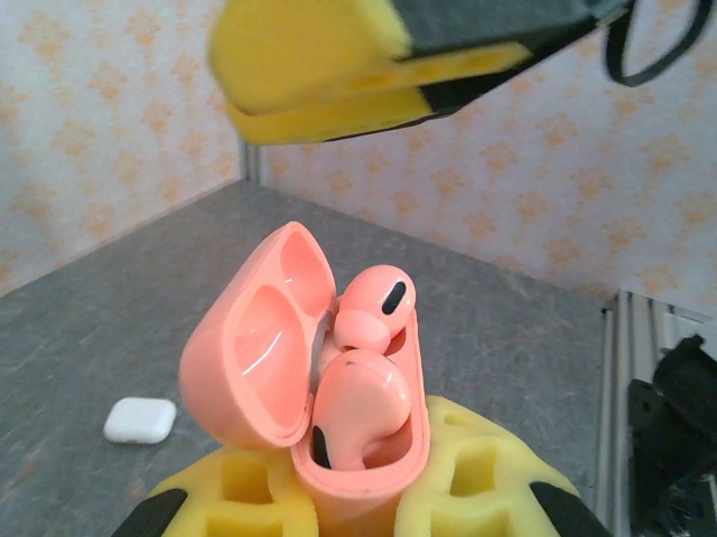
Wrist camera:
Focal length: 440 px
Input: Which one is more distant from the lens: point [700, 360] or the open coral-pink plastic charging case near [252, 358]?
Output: That would be point [700, 360].
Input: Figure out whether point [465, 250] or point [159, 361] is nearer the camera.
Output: That's point [159, 361].
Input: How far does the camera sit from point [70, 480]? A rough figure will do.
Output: 0.38 metres from the camera.
